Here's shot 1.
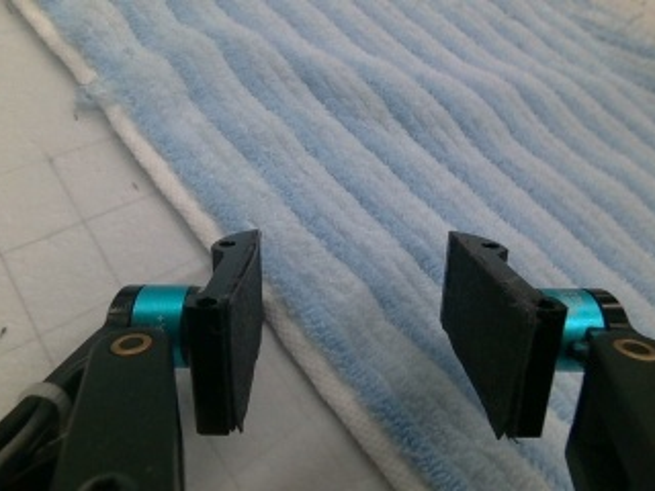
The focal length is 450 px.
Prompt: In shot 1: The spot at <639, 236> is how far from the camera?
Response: 0.161m.

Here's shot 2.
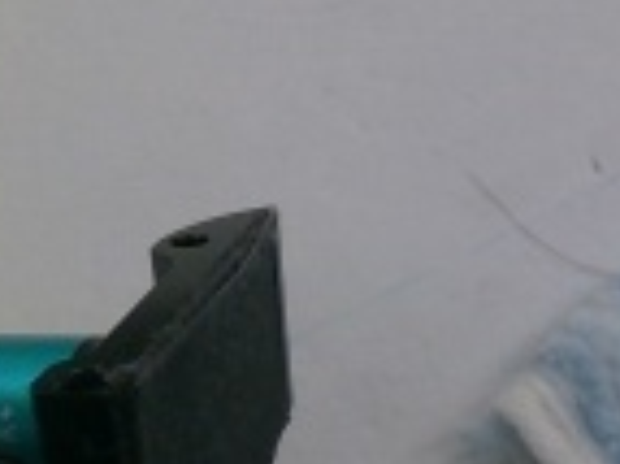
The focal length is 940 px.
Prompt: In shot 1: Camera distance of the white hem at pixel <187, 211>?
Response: 0.121m.

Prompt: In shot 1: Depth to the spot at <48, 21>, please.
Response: 0.149m.

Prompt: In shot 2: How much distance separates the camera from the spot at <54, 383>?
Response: 0.072m.

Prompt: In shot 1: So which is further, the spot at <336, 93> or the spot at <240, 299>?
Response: The spot at <336, 93>.

